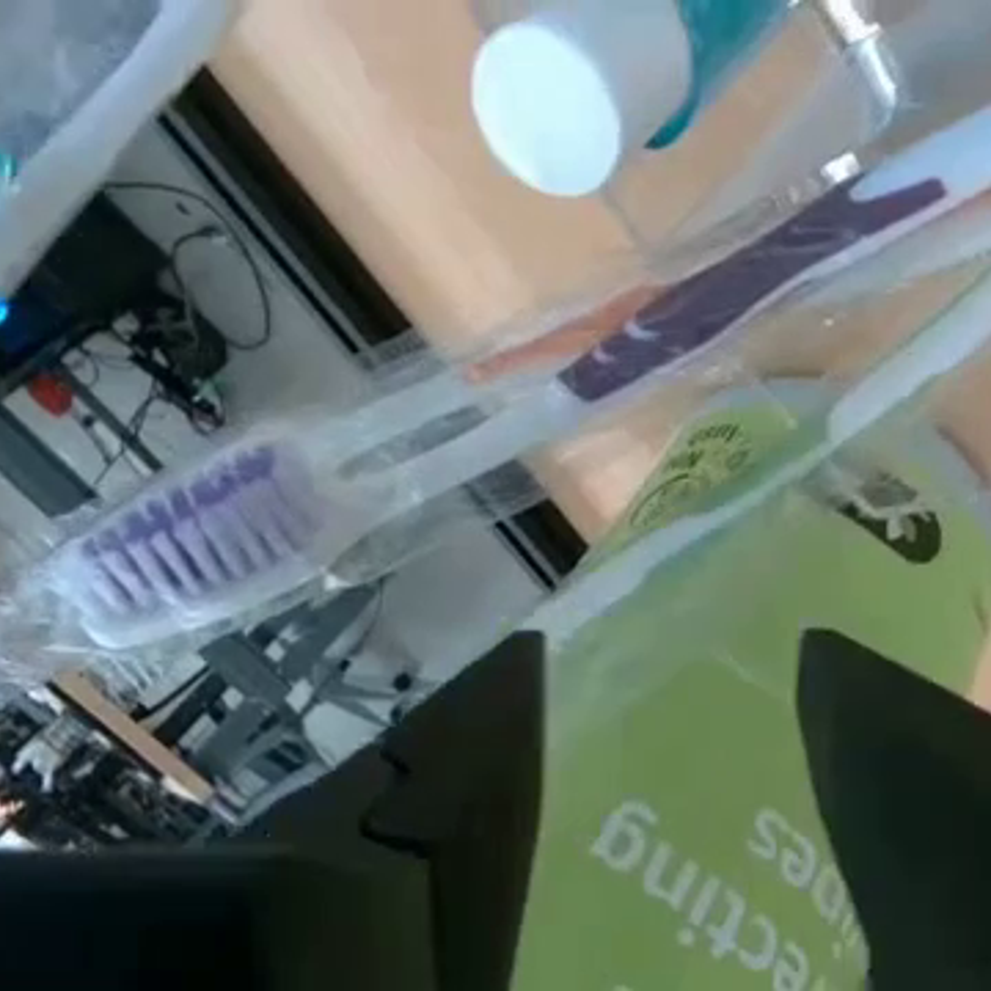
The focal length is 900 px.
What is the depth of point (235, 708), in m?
2.570
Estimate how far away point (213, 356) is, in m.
2.316
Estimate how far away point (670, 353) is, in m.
0.117
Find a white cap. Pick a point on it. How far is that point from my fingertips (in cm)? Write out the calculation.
Where the fingertips would meet: pixel (668, 660), depth ≈ 11.0 cm
White cap: pixel (587, 67), depth ≈ 9.9 cm
Ahead = object depth - fingertip depth = 9.9 - 11.0 = -1.1 cm
Right of the fingertips ≈ -1.0 cm
Down from the fingertips ≈ -6.8 cm
Distance = √(ahead² + right² + down²) = √((-1.1)² + (-1.0)² + (-6.8)²) = 7.0 cm
